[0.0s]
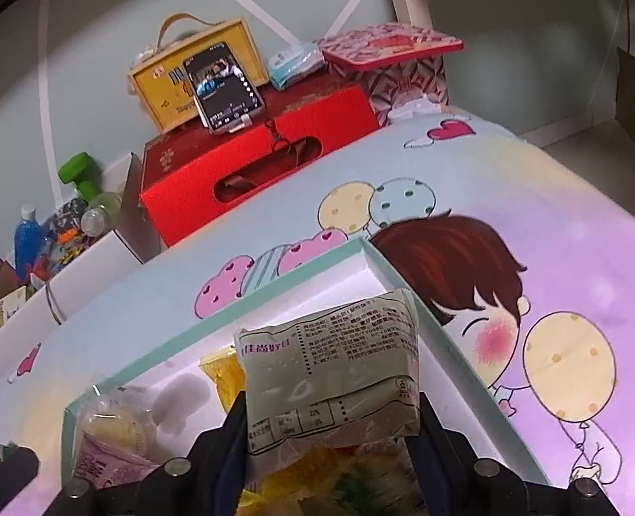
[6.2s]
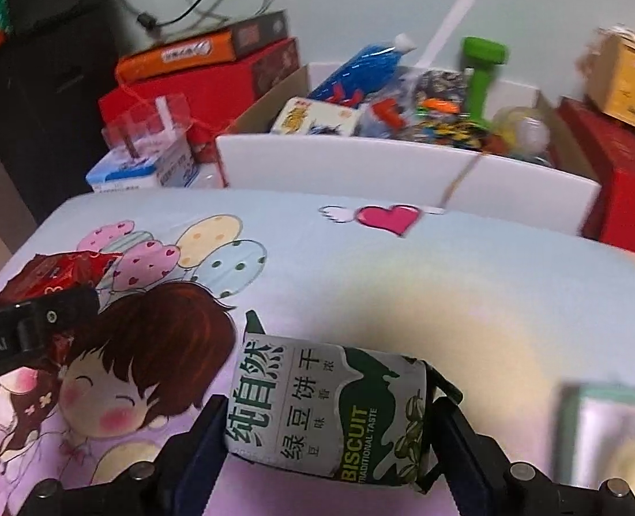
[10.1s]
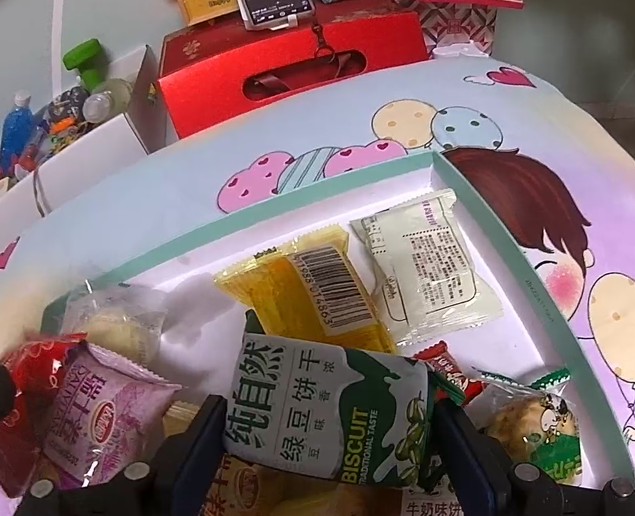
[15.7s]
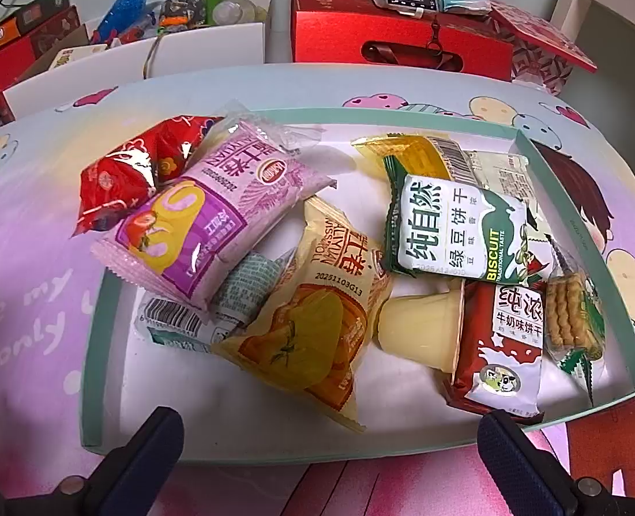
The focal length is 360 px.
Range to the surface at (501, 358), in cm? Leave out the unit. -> 14
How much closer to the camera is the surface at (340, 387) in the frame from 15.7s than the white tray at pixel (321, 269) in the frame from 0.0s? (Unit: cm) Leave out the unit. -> 12
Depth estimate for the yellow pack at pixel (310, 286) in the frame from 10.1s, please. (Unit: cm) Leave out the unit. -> 15
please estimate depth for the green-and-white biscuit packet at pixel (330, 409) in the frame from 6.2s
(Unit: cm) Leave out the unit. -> 10
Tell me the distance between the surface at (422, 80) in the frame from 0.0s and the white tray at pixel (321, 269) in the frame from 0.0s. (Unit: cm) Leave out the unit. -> 47
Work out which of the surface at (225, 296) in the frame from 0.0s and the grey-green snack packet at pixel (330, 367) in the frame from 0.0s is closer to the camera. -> grey-green snack packet at pixel (330, 367) in the frame from 0.0s
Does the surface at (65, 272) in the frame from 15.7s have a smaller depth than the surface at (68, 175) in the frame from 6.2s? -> yes
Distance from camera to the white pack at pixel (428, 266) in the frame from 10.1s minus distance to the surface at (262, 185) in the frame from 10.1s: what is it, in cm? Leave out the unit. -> -9
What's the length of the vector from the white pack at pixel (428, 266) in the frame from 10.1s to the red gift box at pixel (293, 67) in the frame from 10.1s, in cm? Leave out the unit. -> 33
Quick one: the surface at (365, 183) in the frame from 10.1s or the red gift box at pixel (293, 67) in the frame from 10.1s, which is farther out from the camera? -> red gift box at pixel (293, 67) in the frame from 10.1s
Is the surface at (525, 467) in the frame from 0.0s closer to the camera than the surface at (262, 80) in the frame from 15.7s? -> yes
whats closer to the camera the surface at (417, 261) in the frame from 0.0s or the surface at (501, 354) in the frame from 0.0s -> surface at (501, 354) in the frame from 0.0s
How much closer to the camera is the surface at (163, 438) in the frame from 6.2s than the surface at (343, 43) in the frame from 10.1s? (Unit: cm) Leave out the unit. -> 20
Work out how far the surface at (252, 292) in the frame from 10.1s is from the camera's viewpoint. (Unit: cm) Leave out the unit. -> 15
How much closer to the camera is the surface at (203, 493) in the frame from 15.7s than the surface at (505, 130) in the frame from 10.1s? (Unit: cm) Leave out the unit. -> 12
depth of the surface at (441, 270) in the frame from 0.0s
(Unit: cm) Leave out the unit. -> 23
